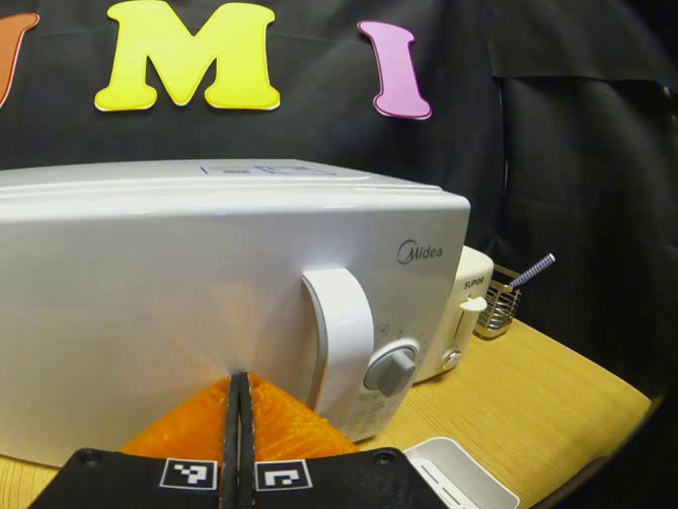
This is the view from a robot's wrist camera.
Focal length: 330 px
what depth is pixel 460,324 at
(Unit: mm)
~315 mm.
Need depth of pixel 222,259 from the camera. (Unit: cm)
~10.8 cm.
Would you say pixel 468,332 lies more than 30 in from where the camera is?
No.
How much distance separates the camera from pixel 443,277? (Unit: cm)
~17.6 cm.
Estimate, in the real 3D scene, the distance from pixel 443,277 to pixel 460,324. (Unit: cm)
~17.0 cm.
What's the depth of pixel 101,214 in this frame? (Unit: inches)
~3.2 in.
